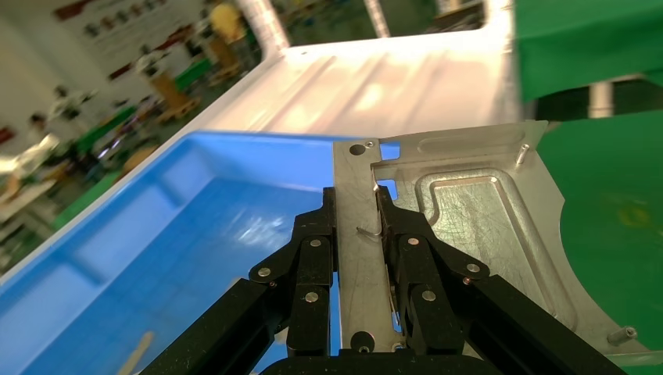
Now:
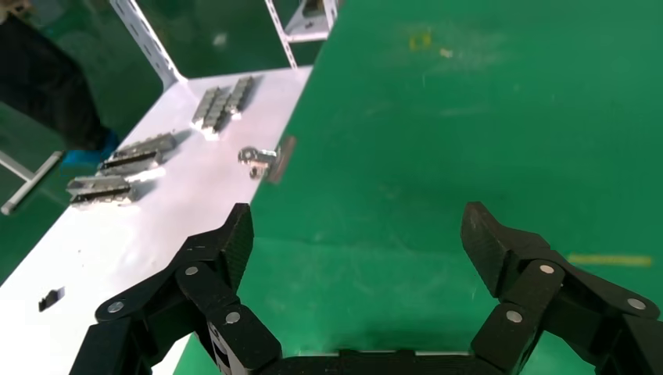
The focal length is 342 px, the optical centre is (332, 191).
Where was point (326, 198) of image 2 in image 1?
out of view
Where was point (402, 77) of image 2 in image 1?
[624, 261]
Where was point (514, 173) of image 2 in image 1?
out of view
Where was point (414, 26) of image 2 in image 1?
[619, 194]
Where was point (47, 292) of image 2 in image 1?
out of view
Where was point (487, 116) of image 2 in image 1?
out of view
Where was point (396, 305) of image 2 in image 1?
out of view
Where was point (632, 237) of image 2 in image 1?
out of view
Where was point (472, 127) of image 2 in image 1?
out of view
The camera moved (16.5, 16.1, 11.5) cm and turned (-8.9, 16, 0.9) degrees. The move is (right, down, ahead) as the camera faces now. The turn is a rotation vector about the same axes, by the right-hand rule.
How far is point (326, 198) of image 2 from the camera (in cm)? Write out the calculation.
Match in image 1: out of view, so can't triangulate
Depth ~ 35.0 cm
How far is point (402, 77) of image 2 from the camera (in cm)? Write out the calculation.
Match in image 1: (624, 261)
Lens distortion: small
With the camera's turn undone = (624, 261) rotated by (8.9, -16, -0.9) degrees = (485, 197)
Shift in y = 197 - 77 = 120 px
Pixels from centre = 197 - 191 = 6 px
Depth = (focal length * move down - pixels from centre * move ahead) / shift = (342 * 16.1 - 6 * 11.5) / 120 = (5506.2 - 69) / 120 = 5437.2 / 120 = 45.3 cm
